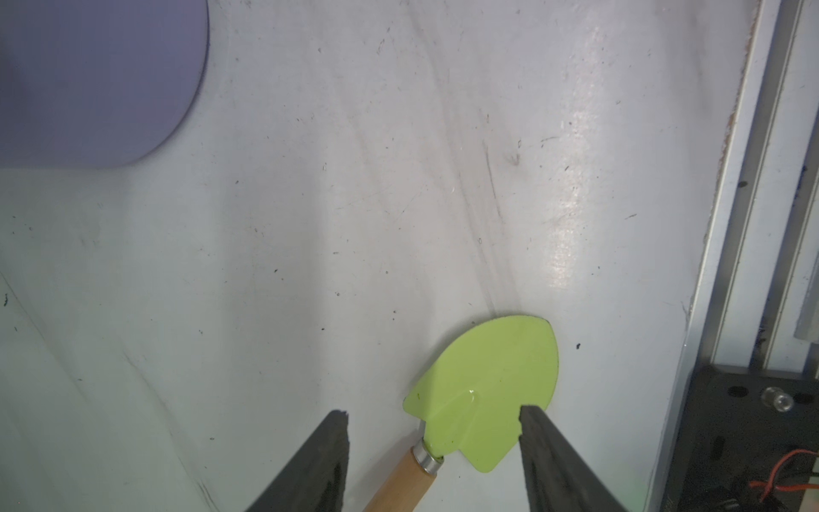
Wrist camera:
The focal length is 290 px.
The straight-line distance between the gripper tips and the green trowel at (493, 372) is 0.091 m.
